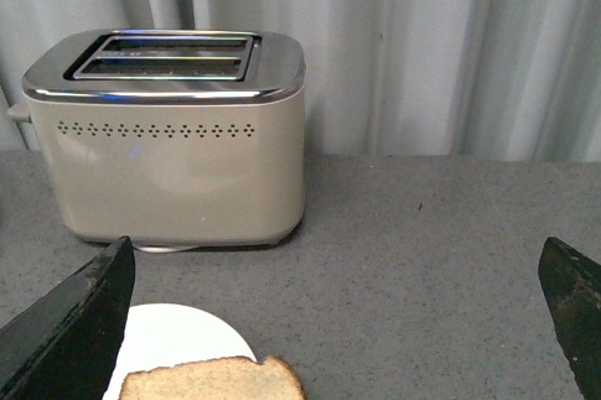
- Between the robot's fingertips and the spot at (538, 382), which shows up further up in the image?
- The robot's fingertips are further up in the image.
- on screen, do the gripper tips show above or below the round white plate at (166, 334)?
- In the image, the gripper tips are above the round white plate at (166, 334).
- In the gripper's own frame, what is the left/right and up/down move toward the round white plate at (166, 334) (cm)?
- Move the gripper 10.8 cm left and 27.4 cm down.
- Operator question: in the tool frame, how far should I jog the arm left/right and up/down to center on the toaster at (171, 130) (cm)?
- Aligning the claw with the toaster at (171, 130) in the gripper's frame takes 10.6 cm left and 13.1 cm down.
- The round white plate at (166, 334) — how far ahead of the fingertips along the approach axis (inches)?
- Around 7.7 in forward.
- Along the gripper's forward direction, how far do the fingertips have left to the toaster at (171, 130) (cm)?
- Estimated 28.7 cm.
